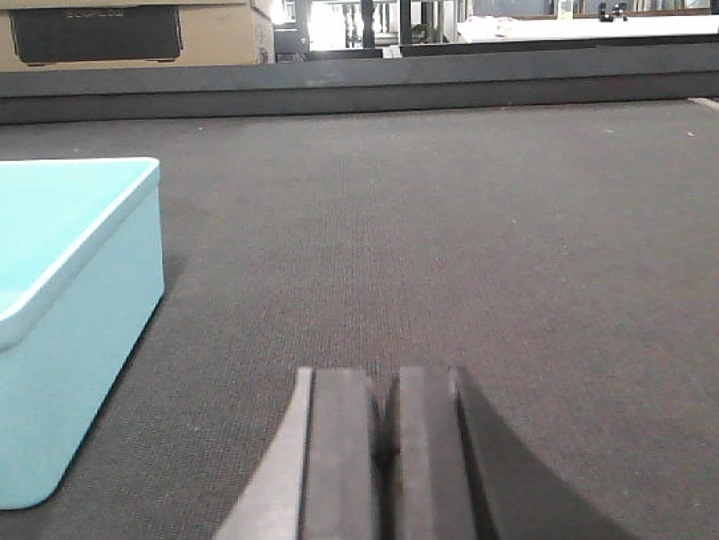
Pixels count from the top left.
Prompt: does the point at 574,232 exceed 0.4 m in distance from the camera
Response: Yep.

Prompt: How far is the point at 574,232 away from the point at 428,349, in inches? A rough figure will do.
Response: Best guess: 9 in.

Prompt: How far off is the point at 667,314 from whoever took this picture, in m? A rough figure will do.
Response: Approximately 0.43 m.

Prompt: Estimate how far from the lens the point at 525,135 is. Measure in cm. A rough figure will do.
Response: 83 cm.

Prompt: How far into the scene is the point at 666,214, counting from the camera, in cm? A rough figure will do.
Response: Depth: 58 cm.

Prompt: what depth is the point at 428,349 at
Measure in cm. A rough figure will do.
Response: 40 cm or so.

